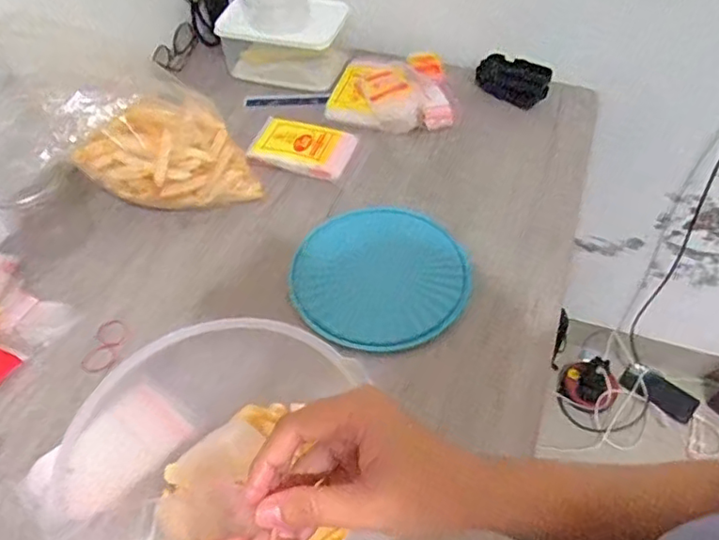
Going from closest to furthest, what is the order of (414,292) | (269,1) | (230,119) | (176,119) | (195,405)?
1. (195,405)
2. (414,292)
3. (176,119)
4. (269,1)
5. (230,119)

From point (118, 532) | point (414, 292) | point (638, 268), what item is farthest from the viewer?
point (638, 268)

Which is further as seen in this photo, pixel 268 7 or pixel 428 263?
pixel 268 7

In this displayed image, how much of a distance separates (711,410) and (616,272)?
0.426 m

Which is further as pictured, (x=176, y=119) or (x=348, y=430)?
(x=176, y=119)

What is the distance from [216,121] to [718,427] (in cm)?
128.1

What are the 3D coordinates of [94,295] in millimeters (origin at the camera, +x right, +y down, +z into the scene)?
(-320, 31, 716)

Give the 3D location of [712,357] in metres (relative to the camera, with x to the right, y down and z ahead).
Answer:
(0.806, 0.198, 1.353)

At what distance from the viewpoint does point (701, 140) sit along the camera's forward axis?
3.046ft

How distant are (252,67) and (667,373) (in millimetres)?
1141

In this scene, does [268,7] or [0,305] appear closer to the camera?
[0,305]

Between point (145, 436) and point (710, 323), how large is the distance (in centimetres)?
119.7

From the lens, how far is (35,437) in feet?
1.998

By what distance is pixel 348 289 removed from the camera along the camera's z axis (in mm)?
674

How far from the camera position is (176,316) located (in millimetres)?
684

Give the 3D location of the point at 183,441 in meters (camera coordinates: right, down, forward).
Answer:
(-0.174, 0.170, 0.588)

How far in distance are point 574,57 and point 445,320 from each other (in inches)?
18.17

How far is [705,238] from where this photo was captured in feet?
3.636

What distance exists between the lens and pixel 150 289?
713 mm

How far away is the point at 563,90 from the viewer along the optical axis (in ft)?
2.985

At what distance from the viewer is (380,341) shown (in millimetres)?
642

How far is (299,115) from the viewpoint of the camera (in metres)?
0.950

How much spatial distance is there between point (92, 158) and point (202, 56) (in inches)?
17.69
